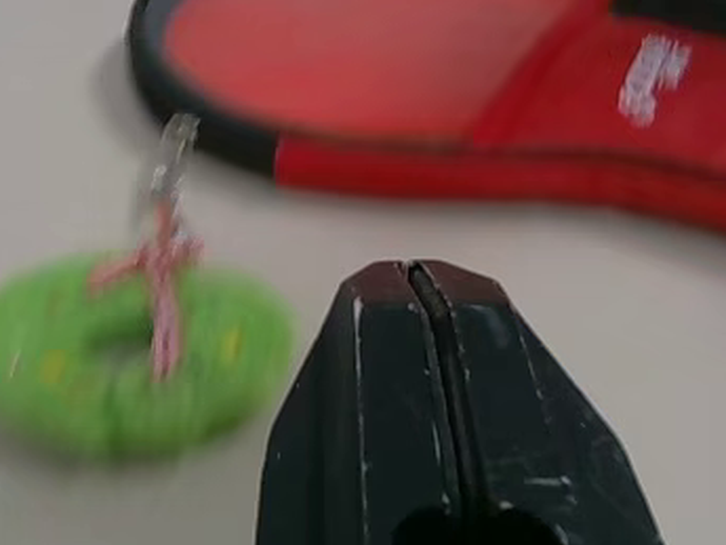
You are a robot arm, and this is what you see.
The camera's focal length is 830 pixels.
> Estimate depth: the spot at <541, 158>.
Around 230 mm.
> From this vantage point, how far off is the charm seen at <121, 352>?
Around 193 mm.
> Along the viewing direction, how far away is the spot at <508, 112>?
Around 249 mm.
